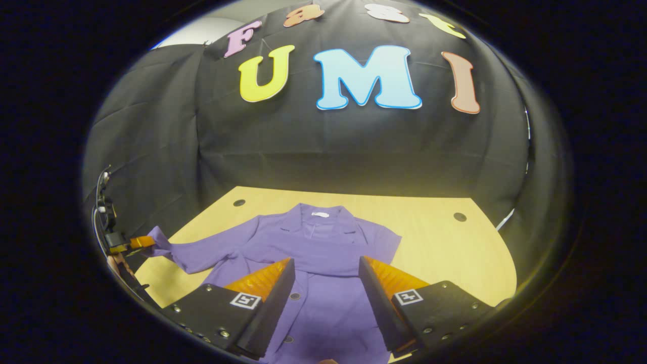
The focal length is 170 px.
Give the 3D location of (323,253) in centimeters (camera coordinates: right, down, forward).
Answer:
(-0.2, 16.8, 33.5)

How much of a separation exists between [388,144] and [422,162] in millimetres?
146

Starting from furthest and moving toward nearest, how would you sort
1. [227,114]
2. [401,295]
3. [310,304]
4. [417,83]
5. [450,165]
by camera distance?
[227,114] → [450,165] → [417,83] → [310,304] → [401,295]

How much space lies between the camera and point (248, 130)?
0.61 m

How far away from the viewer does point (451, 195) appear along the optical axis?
517 mm

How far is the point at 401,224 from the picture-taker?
16.77 inches

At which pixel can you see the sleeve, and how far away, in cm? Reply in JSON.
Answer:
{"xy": [202, 255], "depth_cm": 31.5}

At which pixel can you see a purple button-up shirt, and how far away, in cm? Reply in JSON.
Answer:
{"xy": [323, 242], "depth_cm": 37.9}

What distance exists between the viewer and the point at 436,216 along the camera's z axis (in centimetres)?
42.9

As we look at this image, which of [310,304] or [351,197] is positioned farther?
[351,197]

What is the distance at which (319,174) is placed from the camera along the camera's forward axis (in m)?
0.62

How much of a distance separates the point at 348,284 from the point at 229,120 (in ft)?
2.73

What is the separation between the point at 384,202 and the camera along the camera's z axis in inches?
21.52

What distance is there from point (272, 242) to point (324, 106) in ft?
1.66

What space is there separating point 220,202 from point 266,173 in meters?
0.26

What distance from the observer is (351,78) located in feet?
1.39

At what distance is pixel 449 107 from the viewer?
0.37 metres

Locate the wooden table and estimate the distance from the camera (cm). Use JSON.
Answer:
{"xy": [445, 253], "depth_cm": 28.6}

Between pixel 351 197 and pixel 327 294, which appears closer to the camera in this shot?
pixel 327 294

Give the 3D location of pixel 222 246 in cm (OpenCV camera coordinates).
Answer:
(-28.3, 19.1, 35.8)
